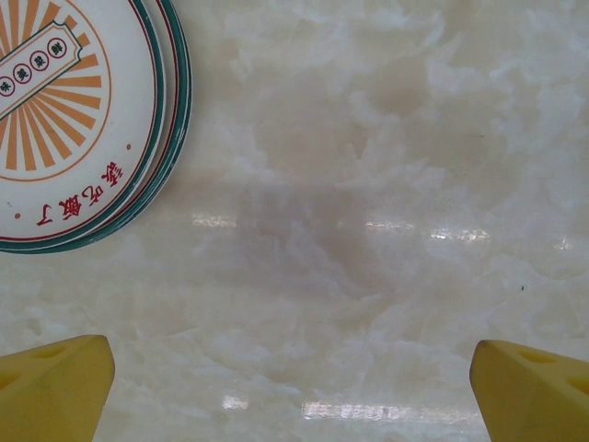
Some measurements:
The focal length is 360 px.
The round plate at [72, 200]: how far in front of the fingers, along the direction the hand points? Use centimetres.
12.7 centimetres from the fingertips.
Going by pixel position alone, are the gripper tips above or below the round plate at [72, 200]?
The gripper tips appear below the round plate at [72, 200] in the photo.
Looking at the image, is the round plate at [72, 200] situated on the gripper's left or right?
Pretty sure it's left.
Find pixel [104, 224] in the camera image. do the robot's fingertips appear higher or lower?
The robot's fingertips are lower in the camera image.
